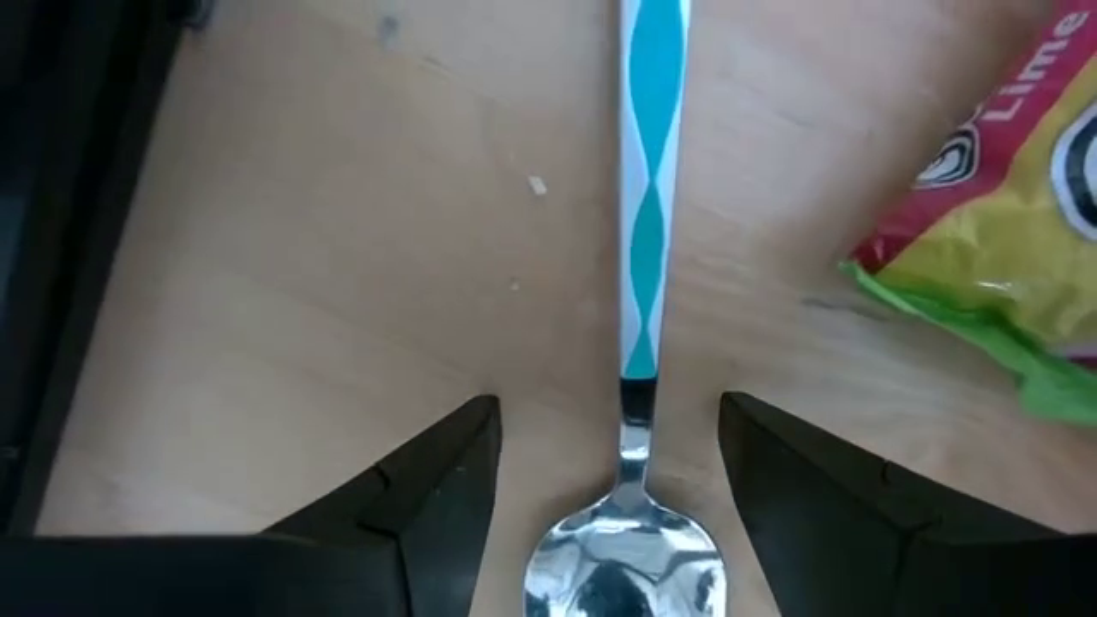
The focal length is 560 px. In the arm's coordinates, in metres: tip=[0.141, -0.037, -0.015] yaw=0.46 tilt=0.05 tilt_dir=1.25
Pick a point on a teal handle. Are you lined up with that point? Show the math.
Teal handle: at (648, 216)
Spot straight below the gripper: (604, 410)
Gap right in the picture ≈ 0.007 m
Gap up in the picture ≈ 0.038 m
Picture right, in the arm's axes = (cos(yaw), sin(yaw)) = (cos(0.46), sin(0.46)) = (0.896, 0.444)
Picture up, in the arm's axes = (-sin(yaw), cos(yaw)) = (-0.444, 0.896)
Move = gap right · picture right + gap up · picture up = 0.007 · (0.896, 0.444) + 0.038 · (-0.444, 0.896) = (-0.011, 0.037) m
New position = tip + move = (0.141, -0.037) + (-0.011, 0.037) = (0.130, 0.000) m
Distance to move = √((-0.011)² + 0.037²) = 0.039 m
Lined up (within 0.02 m)? 0.039 ≥ 0.02, so no
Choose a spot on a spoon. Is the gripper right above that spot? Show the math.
Spoon: at (626, 563)
Spot straight below the gripper: (604, 410)
Gap right in the picture ≈ 0.005 m
Gap up in the picture ≈ -0.031 m
Picture right, in the arm's axes = (cos(yaw), sin(yaw)) = (cos(0.46), sin(0.46)) = (0.896, 0.444)
Picture up, in the arm's axes = (-sin(yaw), cos(yaw)) = (-0.444, 0.896)
Move = gap right · picture right + gap up · picture up = 0.005 · (0.896, 0.444) + (-0.031) · (-0.444, 0.896) = (0.018, -0.026) m
New position = tip + move = (0.141, -0.037) + (0.018, -0.026) = (0.159, -0.063) m
Distance to move = √(0.018² + (-0.026)²) = 0.032 m
Lined up (within 0.02 m)? 0.032 ≥ 0.02, so no
